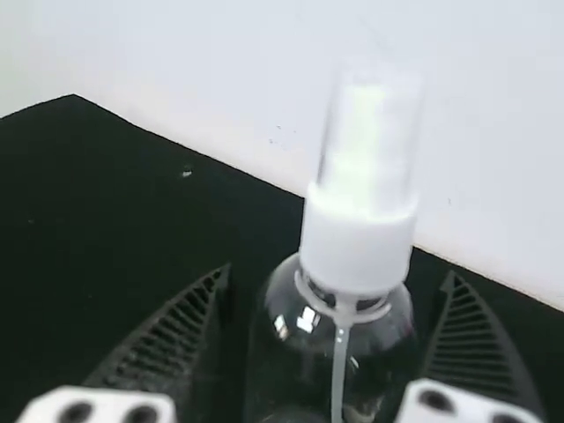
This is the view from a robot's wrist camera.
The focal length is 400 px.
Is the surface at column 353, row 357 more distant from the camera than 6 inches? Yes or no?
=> no
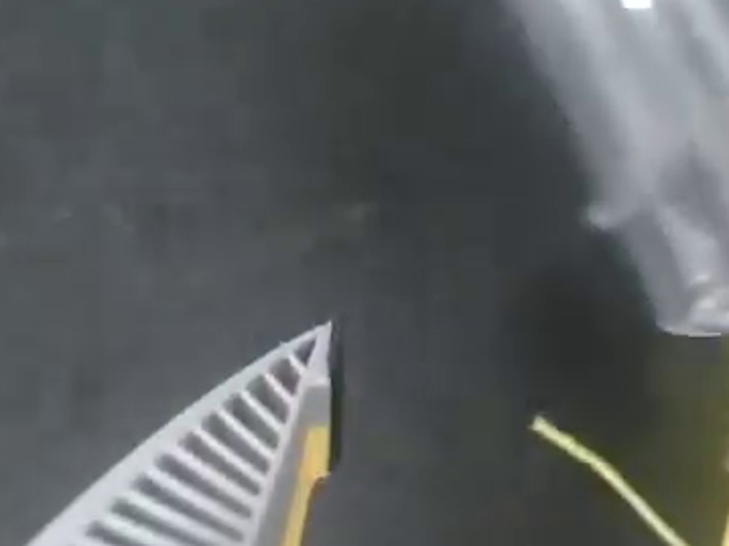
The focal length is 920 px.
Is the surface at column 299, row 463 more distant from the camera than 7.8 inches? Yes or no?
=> no
